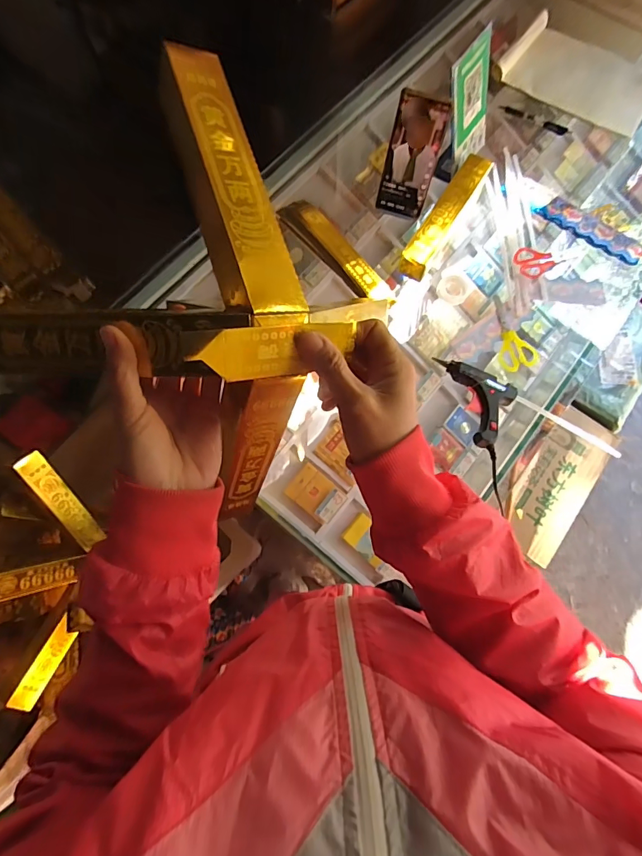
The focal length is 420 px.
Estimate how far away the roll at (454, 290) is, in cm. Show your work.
Edges: (439, 280), (468, 296)
Actual size ≈ 5.1 cm
Size in pixels = √((468 − 439)² + (296 − 280)²) = 33 px
Distance from the camera = focal length × actual size / size in pixels = 420 × 5.1 / 33 = 64.9 cm
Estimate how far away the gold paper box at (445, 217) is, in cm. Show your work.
Edges: (482, 157), (405, 276)
Actual size ≈ 22.3 cm
Size in pixels = √((482 − 405)² + (276 − 157)²) = 142 px
Distance from the camera = focal length × actual size / size in pixels = 420 × 22.3 / 142 = 66.0 cm
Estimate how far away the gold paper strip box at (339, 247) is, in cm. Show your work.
Edges: (289, 204), (384, 299)
Actual size ≈ 21.1 cm
Size in pixels = √((384 − 289)² + (299 − 204)²) = 134 px
Distance from the camera = focal length × actual size / size in pixels = 420 × 21.1 / 134 = 66.1 cm
